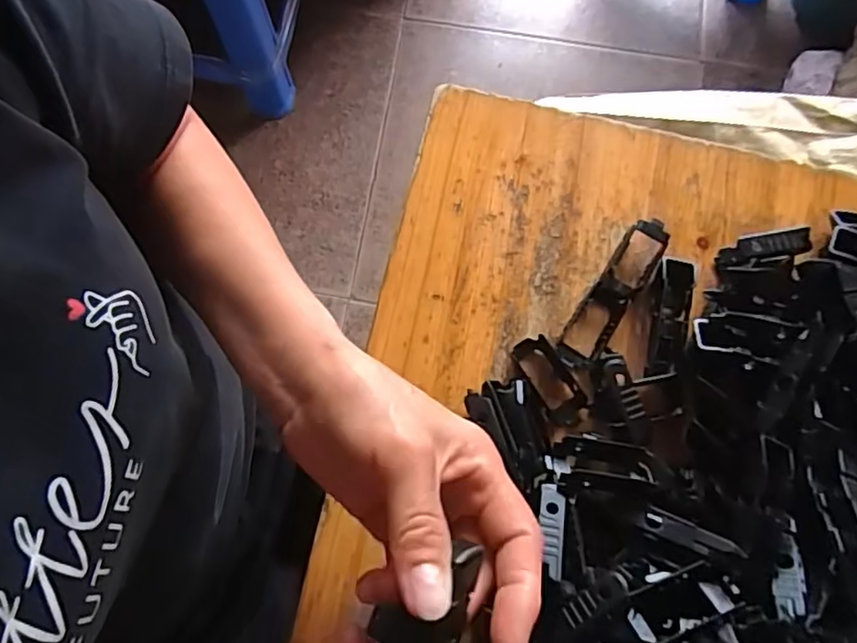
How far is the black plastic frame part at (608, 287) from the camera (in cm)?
33.9
